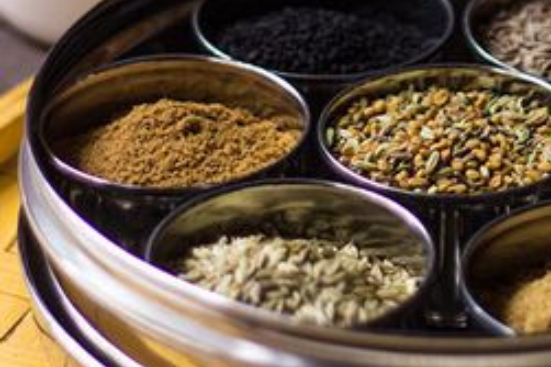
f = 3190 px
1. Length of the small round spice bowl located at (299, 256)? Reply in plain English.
The longest side of the small round spice bowl located at (299, 256) is approximately 6.9 cm.
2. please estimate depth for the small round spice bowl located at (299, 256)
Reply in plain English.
The distance from the camera to the small round spice bowl located at (299, 256) is 76.5 cm.
